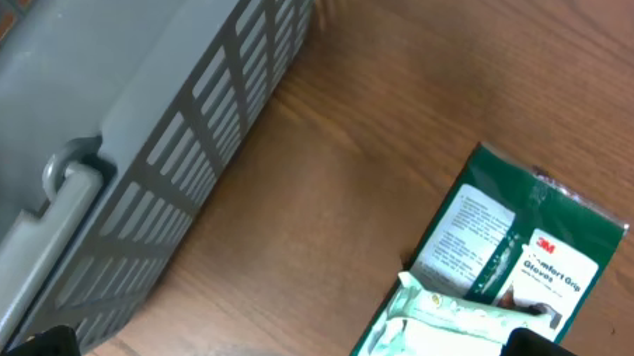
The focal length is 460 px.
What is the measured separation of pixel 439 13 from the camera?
454 mm

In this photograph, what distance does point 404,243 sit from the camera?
40.0 cm

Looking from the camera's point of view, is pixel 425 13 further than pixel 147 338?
Yes

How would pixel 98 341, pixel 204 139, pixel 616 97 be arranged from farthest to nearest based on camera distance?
pixel 616 97 → pixel 98 341 → pixel 204 139

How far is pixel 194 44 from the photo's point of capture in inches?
5.63

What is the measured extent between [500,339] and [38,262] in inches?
12.96

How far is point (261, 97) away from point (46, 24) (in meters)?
0.23

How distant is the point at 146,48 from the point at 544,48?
1.226ft

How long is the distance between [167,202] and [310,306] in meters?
0.18

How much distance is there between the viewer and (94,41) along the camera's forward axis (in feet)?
1.34

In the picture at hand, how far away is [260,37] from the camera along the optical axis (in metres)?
0.25

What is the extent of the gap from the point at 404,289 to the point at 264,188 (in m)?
0.15

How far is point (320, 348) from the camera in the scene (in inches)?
14.84

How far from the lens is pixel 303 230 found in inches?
15.70

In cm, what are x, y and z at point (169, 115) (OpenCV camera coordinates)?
(-4.8, -2.0, 14.4)

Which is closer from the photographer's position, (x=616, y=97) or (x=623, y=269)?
(x=623, y=269)

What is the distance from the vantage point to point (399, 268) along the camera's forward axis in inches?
15.54

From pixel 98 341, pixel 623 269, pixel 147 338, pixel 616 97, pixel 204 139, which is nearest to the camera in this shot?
pixel 204 139

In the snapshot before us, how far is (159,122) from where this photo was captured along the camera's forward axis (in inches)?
5.51

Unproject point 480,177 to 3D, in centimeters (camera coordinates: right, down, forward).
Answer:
(14.2, 0.0, 40.9)

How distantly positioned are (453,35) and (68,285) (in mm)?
403

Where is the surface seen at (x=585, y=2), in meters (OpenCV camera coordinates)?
(0.260, -0.171, 0.464)

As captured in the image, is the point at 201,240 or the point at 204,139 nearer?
the point at 204,139
